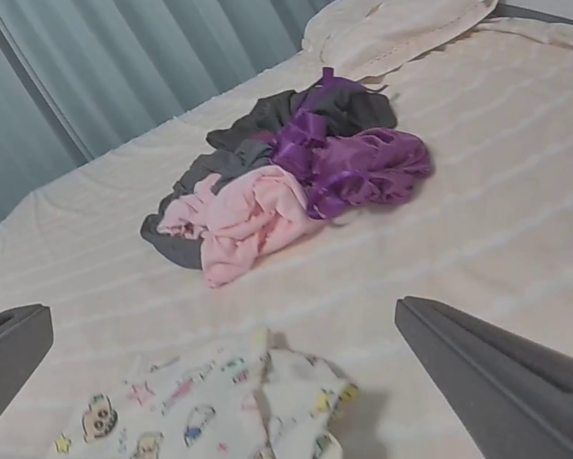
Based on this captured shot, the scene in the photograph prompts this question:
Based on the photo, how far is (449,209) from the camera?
1.426ft

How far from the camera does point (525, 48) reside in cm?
57.6

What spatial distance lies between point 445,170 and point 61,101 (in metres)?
1.871

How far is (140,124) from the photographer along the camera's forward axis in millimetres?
1746

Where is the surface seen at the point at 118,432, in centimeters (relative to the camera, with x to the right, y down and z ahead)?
(-15.5, 21.1, 34.9)

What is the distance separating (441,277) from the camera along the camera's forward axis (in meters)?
0.378

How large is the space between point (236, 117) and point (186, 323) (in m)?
0.691

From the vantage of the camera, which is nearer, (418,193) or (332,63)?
(418,193)

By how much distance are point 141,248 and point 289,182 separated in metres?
0.356

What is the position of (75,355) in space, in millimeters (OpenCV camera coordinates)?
(-306, 208, 528)

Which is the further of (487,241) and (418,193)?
(418,193)

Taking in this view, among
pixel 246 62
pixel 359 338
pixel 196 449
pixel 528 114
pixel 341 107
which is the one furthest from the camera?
pixel 246 62

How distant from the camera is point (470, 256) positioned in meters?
0.377

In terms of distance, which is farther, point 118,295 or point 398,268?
point 118,295

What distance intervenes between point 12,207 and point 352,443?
8.157 ft

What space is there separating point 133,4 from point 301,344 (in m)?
1.629

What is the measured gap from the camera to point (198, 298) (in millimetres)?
523

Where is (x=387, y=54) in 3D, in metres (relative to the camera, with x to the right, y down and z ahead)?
(0.227, -0.354, 0.744)

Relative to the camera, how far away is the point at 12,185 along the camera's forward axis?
1937 mm

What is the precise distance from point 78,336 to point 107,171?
0.867 meters

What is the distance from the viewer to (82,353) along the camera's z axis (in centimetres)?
52.7

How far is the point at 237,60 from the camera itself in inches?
62.06

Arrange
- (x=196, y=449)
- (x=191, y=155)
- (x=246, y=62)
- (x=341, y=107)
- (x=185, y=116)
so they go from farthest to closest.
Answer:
1. (x=246, y=62)
2. (x=185, y=116)
3. (x=191, y=155)
4. (x=341, y=107)
5. (x=196, y=449)
